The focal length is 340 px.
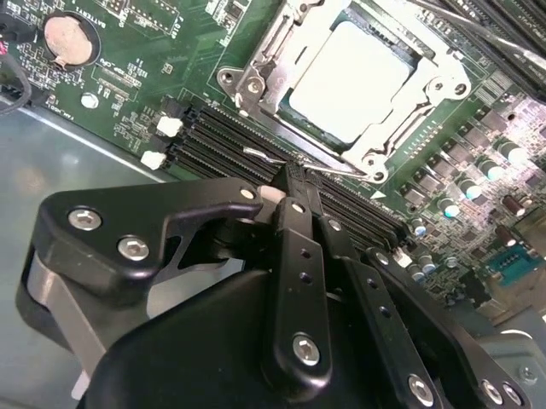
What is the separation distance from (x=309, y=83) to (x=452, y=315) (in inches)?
7.36

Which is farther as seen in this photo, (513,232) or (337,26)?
(513,232)

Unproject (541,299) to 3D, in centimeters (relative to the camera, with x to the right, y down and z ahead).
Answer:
(15.4, 5.5, 19.1)

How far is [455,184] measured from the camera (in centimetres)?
18.6

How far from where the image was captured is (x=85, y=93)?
163 millimetres

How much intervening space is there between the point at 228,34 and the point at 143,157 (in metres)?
0.07

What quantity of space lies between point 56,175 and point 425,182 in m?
0.18

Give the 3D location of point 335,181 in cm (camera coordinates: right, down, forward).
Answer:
(3.5, -1.2, 18.7)

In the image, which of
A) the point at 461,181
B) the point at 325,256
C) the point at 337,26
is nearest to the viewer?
the point at 325,256

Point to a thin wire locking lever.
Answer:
(263, 156)

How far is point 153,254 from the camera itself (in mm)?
71

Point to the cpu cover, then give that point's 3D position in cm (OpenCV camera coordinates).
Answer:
(256, 80), at (-0.7, -5.6, 15.3)

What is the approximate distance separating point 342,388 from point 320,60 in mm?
126

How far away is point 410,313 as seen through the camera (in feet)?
0.33

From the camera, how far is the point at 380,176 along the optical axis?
0.18 metres

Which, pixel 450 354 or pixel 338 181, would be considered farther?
pixel 338 181

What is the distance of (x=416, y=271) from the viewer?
0.21 meters

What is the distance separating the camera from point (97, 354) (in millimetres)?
61

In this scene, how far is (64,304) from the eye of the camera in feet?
0.22
